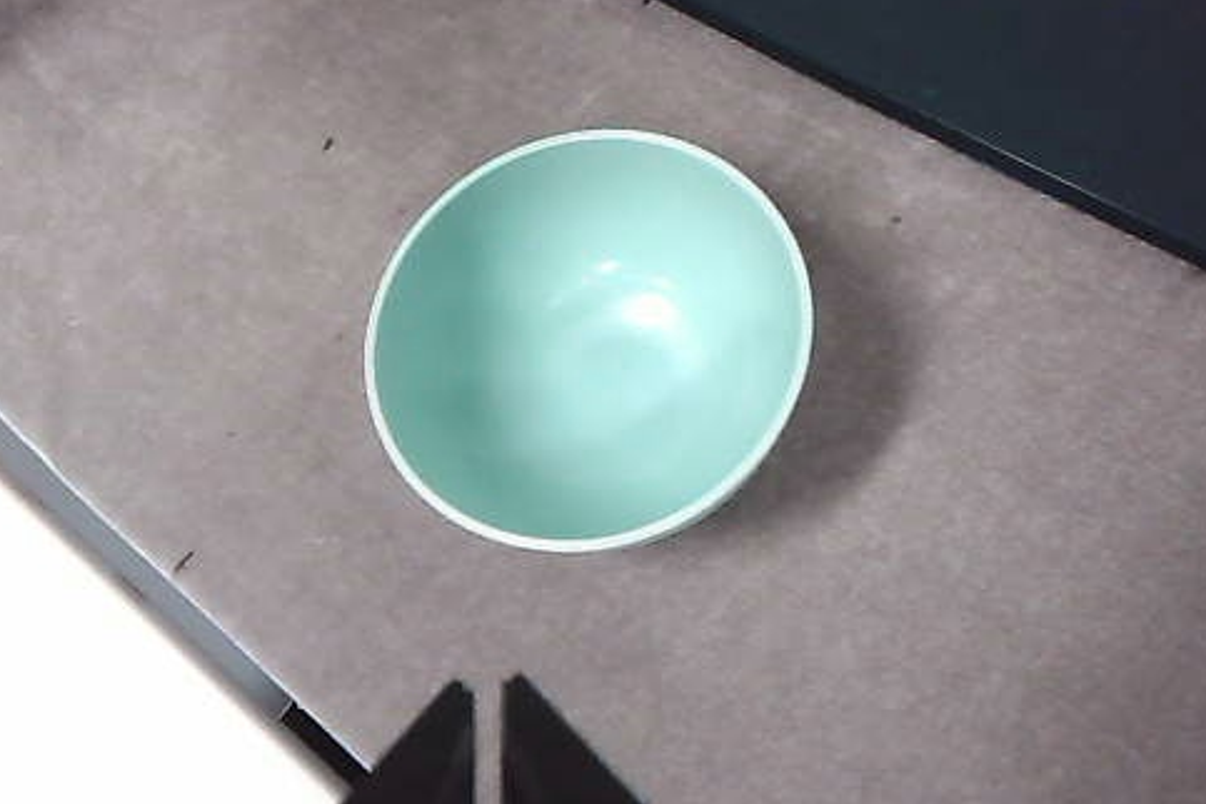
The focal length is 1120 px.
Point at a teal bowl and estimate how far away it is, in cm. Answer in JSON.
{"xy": [588, 355], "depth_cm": 35.4}
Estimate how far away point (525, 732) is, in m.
0.106
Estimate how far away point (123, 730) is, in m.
0.361
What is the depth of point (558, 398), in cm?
35.2
